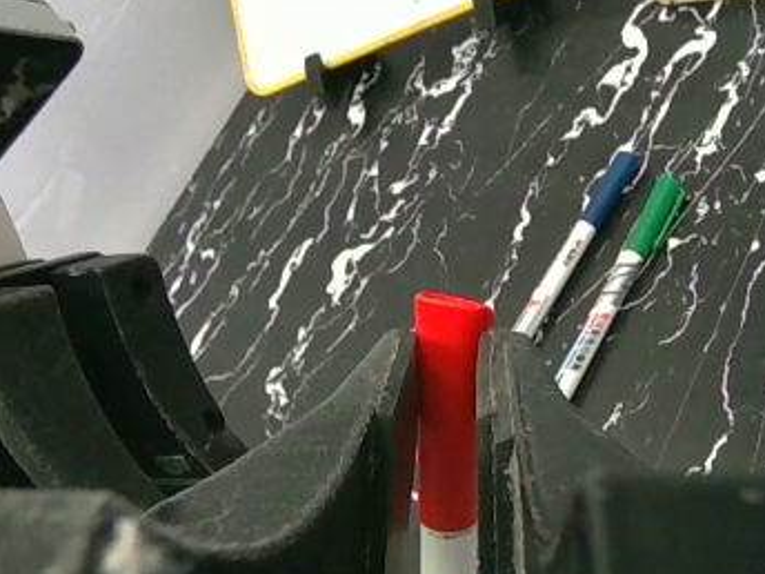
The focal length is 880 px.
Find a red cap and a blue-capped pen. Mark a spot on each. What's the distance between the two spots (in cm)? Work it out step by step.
Red cap: at (454, 325), depth ≈ 14.3 cm
Blue-capped pen: at (608, 192), depth ≈ 42.4 cm
Gap in the image plane ≈ 7.3 cm
Depth gap = 42.4 - 14.3 = 28.1 cm
Total distance = √(gap in the image plane² + depth gap²) = √(7.3² + 28.1²) = 29.0 cm
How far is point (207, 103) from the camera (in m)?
0.753
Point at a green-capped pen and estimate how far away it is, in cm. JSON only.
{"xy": [666, 203], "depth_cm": 40.0}
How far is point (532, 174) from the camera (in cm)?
47.7
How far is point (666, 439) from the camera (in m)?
0.347
